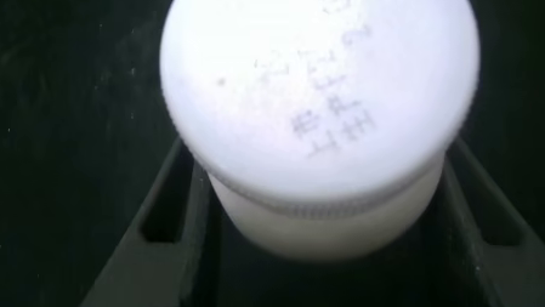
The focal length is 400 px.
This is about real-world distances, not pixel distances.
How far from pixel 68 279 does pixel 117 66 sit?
4.54 inches

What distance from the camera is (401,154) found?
0.06m

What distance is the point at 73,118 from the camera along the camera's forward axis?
0.22 m

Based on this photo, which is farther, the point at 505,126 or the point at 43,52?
the point at 43,52

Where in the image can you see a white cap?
[319,61]

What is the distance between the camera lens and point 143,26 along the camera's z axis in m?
0.22

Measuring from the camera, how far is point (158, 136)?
21.0cm

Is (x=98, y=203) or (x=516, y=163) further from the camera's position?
(x=98, y=203)

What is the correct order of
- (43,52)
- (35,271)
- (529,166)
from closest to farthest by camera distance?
(529,166), (35,271), (43,52)

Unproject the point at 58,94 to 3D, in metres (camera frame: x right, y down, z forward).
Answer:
(-0.121, -0.034, 0.226)

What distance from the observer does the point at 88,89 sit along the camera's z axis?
0.732ft

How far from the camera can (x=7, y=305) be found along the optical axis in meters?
0.21

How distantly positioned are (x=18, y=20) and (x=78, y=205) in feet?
0.41

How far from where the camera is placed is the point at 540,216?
0.17m

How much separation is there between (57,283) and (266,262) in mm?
108

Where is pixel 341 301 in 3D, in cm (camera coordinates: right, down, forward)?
(3.2, 6.7, 18.0)

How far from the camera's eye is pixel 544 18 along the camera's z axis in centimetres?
18.4

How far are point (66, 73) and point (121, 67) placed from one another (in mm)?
35
